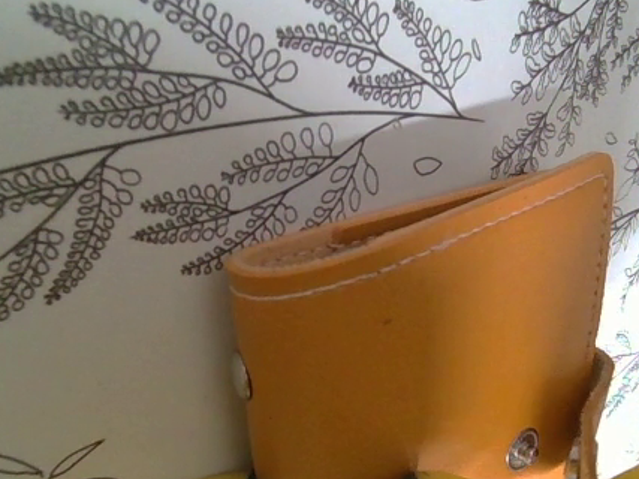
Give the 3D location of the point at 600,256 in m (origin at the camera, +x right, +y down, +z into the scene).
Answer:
(0.054, 0.003, 0.110)

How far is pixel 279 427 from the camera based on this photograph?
79 millimetres

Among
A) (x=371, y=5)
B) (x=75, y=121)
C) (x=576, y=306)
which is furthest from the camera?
(x=576, y=306)

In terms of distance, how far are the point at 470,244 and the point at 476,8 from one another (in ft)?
0.13

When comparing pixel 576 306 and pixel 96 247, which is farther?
pixel 576 306

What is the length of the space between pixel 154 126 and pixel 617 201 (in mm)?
119

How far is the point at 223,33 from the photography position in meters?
0.07

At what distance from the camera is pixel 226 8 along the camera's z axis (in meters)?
0.07

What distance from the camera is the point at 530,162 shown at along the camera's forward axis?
0.379 feet

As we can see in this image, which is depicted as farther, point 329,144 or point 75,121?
point 329,144

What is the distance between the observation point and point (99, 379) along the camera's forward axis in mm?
70

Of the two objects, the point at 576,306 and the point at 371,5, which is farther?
the point at 576,306

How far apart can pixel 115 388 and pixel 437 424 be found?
0.162 feet

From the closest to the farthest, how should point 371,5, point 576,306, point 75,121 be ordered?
1. point 75,121
2. point 371,5
3. point 576,306

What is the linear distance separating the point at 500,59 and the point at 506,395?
0.191 feet

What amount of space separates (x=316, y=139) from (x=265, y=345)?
0.095ft

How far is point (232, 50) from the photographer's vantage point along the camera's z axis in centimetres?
7.1

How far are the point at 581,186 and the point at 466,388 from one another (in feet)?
0.13

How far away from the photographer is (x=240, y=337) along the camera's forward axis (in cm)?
7.7

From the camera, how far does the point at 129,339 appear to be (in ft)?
0.23

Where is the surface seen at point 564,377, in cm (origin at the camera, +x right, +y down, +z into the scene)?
(4.9, 2.7, 11.3)

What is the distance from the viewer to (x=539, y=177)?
9.5 centimetres

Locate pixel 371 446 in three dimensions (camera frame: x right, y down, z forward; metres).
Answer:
(0.008, 0.030, 0.084)
